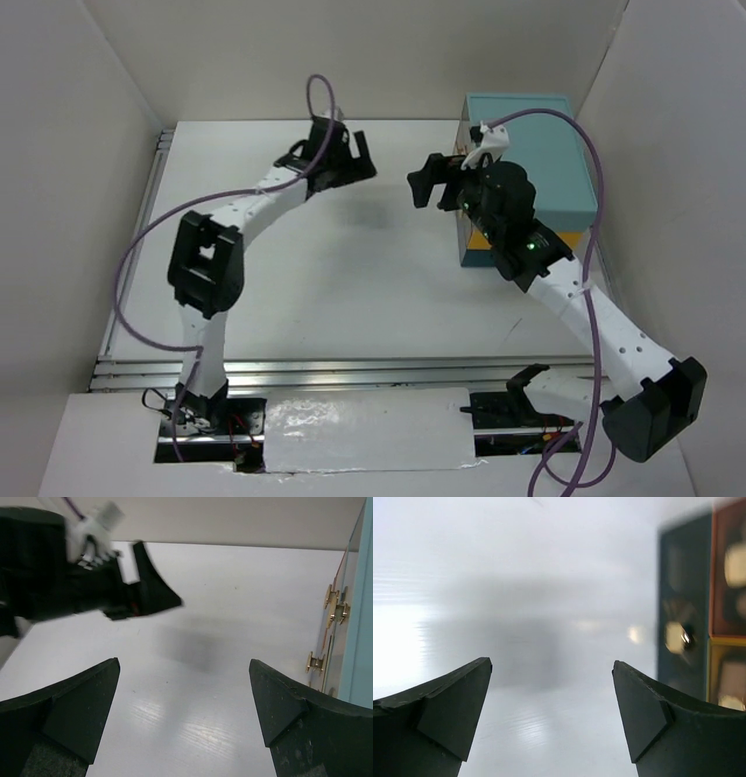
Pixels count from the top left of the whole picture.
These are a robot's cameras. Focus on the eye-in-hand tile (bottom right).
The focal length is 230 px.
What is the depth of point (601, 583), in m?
0.32
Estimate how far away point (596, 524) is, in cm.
31.0
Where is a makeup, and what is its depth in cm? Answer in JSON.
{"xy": [735, 564], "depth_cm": 26.5}
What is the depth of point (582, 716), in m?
0.32
